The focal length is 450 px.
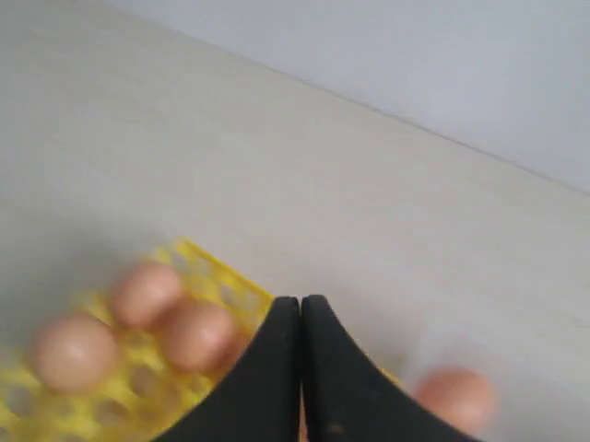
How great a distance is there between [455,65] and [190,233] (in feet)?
0.874

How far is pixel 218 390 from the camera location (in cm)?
7.5

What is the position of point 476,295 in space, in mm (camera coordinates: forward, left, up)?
(354, -141, -72)

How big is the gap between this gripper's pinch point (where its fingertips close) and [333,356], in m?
0.036

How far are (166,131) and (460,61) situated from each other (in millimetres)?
282

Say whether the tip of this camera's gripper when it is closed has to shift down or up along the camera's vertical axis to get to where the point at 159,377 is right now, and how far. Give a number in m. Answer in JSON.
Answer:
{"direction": "down", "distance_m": 0.067}

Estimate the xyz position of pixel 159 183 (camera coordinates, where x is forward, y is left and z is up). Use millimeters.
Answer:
(415, 122, 17)

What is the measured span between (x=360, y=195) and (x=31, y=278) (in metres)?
0.276

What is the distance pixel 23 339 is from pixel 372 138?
34.0 centimetres

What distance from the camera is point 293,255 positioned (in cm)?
37.0

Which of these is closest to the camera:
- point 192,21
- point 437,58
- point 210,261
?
point 210,261

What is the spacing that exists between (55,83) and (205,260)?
1.043ft

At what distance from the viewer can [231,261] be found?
36.5 cm

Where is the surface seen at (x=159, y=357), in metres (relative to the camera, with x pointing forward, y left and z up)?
(0.267, 0.078, -0.091)

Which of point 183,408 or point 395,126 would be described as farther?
point 395,126

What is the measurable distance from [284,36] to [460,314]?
0.313 metres

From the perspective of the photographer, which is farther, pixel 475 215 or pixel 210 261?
pixel 475 215

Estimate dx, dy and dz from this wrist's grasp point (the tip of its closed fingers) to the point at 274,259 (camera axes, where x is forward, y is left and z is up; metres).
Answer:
(0.248, 0.017, -0.013)

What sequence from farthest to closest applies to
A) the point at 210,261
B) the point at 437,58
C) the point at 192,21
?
1. the point at 192,21
2. the point at 437,58
3. the point at 210,261

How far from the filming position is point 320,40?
0.447 meters

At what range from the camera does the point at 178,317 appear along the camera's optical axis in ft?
0.860

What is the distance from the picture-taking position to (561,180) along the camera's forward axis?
414 mm

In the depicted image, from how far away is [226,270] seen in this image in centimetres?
32.0

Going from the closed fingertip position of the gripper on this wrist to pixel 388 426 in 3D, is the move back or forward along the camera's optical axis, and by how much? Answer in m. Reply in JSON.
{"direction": "back", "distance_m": 0.057}

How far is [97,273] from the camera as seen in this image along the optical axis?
356 mm

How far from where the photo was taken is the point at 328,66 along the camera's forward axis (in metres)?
0.462

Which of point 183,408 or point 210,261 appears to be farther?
point 210,261
